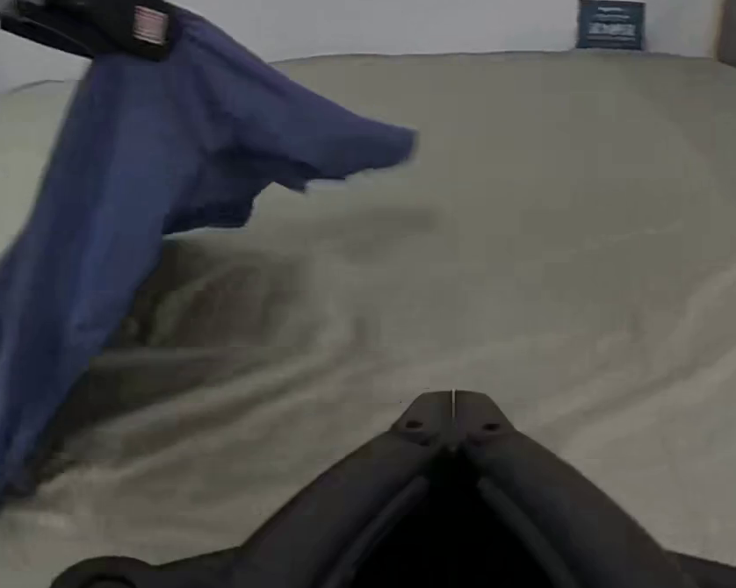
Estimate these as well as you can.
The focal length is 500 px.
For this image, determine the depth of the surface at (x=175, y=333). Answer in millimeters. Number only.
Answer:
438
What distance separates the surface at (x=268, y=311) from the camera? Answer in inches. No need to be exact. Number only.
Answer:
18
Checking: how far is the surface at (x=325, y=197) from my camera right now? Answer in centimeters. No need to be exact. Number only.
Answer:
58
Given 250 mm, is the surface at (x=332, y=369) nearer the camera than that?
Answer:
no
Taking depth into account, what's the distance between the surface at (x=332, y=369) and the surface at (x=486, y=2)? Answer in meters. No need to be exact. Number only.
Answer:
0.99
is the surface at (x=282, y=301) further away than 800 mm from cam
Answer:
no
